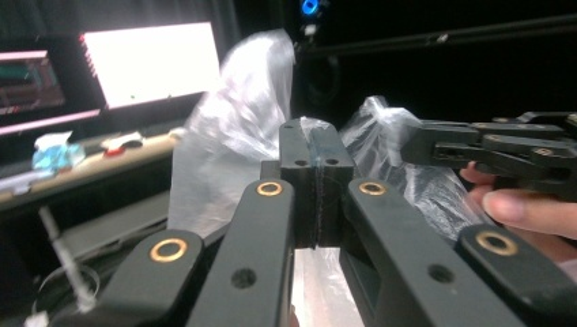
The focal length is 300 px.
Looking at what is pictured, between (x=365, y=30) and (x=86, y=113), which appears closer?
(x=365, y=30)

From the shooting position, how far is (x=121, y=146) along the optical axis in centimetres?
119.3

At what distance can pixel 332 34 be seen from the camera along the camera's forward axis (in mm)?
1195

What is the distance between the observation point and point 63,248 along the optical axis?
1.311 metres

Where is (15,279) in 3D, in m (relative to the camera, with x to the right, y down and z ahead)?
(-1.195, 0.513, 1.289)

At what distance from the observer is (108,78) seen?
1335 millimetres

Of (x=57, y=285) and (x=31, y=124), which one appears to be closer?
(x=31, y=124)

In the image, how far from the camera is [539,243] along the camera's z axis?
164mm

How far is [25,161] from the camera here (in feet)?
4.010

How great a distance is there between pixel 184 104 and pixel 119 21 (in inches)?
22.52

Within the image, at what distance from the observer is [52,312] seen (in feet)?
4.394

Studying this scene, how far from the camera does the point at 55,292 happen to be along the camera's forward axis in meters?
1.364

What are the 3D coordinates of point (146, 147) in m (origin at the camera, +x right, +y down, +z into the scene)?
(-0.567, -0.062, 1.180)

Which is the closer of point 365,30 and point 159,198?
point 365,30

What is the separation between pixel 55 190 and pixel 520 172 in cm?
108.0

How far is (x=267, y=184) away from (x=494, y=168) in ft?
0.449

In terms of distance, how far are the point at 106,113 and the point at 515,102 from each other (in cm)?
157.9
